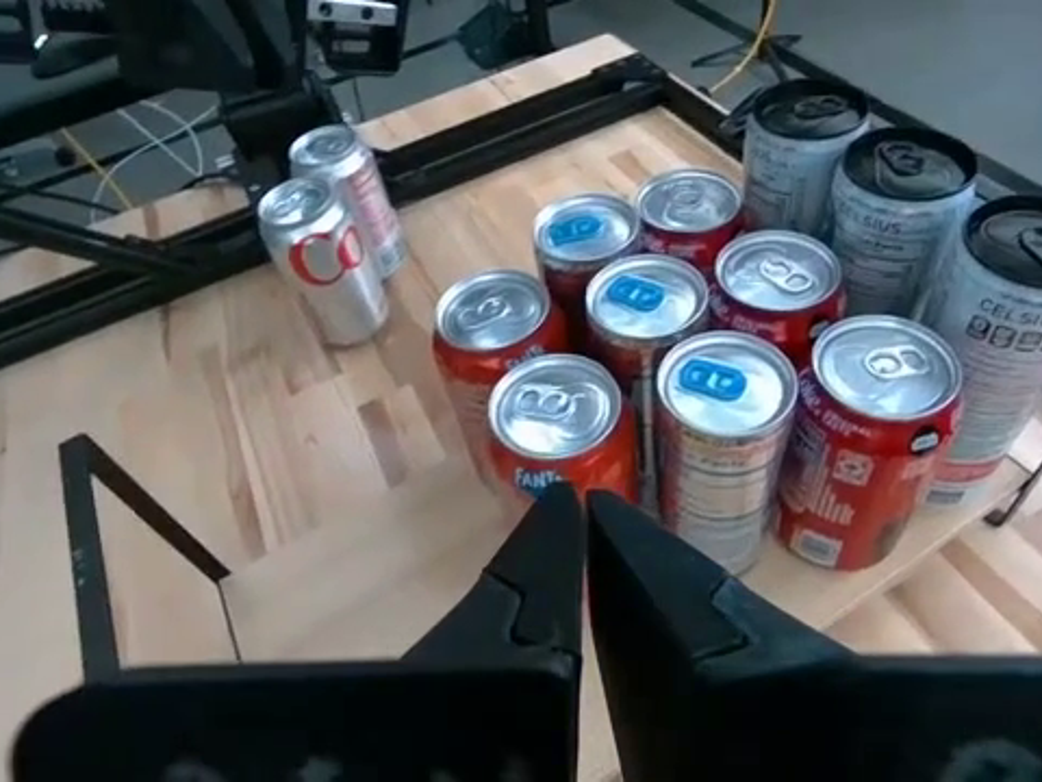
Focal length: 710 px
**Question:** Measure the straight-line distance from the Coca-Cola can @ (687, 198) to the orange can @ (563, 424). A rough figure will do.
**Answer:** approx 16 cm

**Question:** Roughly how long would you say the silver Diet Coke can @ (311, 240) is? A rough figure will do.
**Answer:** That's around 13 cm.

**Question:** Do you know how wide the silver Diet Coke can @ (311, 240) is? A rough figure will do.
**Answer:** Close to 6 cm.

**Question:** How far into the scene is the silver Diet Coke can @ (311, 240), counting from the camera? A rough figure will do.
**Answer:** The camera is 49 cm from the silver Diet Coke can @ (311, 240).

